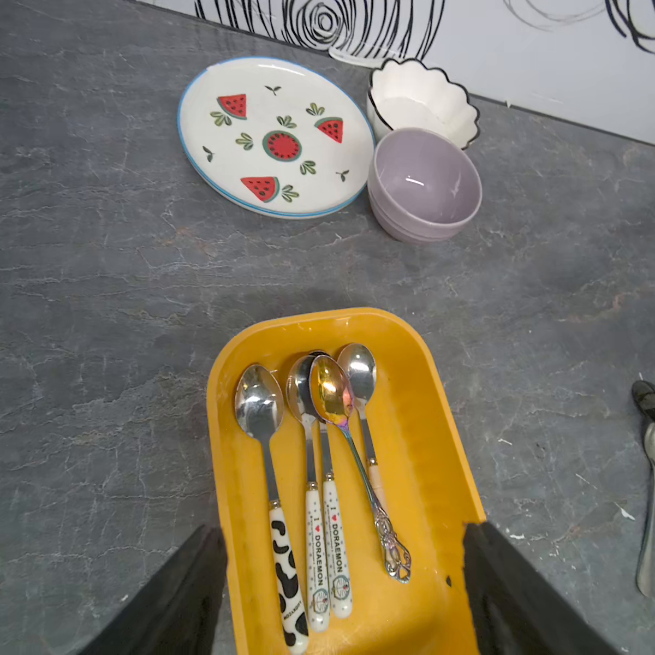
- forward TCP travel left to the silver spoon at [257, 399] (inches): 6.6
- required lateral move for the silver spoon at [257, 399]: left
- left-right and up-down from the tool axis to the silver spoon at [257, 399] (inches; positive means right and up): (-2.6, -3.3)
